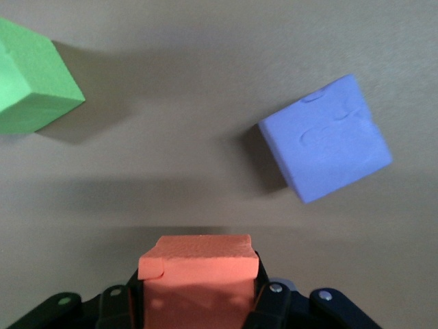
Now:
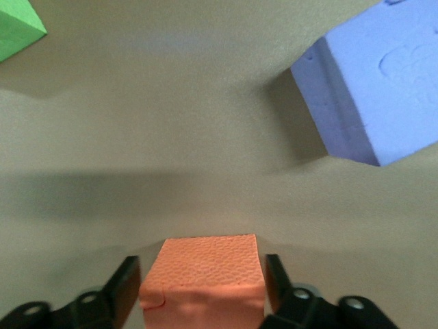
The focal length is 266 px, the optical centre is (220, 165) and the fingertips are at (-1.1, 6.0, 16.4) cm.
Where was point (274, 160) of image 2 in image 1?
[248, 190]
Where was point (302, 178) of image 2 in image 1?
[270, 202]
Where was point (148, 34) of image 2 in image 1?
[155, 100]
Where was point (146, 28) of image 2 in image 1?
[154, 95]
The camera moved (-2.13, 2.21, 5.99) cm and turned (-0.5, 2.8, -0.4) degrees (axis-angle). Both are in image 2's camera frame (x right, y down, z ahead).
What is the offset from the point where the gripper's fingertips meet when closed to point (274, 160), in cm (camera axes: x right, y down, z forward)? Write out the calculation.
Match in image 1: (248, 190)
Lens distortion: small
Without the rotation = (248, 190) rotated by (0.5, -2.8, 0.4) degrees = (235, 188)
Disparity in x = 235 − 274 = -39 px
Pixels from centre = 235 − 220 = 15 px
Depth = (focal length × move right − pixels from centre × move ahead) ÷ disparity = (266 × (-2.13) − 15 × 5.99) ÷ (-39) = (-566.58 − 89.85) ÷ (-39) = -656.43 ÷ (-39) = 16.8 cm
Right of the camera = (x − centre x) × depth ÷ focal length = (274 − 220) × 16.8 ÷ 266 = 3.4 cm
Down from the camera = (y − centre y) × depth ÷ focal length = (160 − 165) × 16.8 ÷ 266 = -0.3 cm
From the fingertips = (right, down, depth) − fingertips = (3.4, -0.3, 16.8) − (-1.1, 6.0, 16.4) = (4.5, -6.3, 0.4) cm
Would closing now pinch that exact spot? no
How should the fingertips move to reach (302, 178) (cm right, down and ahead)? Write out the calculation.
Match in image 1: (270, 202)
Lens distortion: small
Without the rotation = (270, 202) rotated by (0.5, -2.8, 0.4) degrees = (256, 200)
Disparity in x = 256 − 302 = -46 px
Pixels from centre = 256 − 220 = 36 px
Depth = (focal length × move right − pixels from centre × move ahead) ÷ disparity = (266 × (-2.13) − 36 × 5.99) ÷ (-46) = (-566.58 − 215.64) ÷ (-46) = -782.22 ÷ (-46) = 17.0 cm
Right of the camera = (x − centre x) × depth ÷ focal length = (302 − 220) × 17.0 ÷ 266 = 5.2 cm
Down from the camera = (y − centre y) × depth ÷ focal length = (178 − 165) × 17.0 ÷ 266 = 0.8 cm
From the fingertips = (right, down, depth) − fingertips = (5.2, 0.8, 17.0) − (-1.1, 6.0, 16.4) = (6.3, -5.2, 0.6) cm
Would closing now pinch that exact spot? no
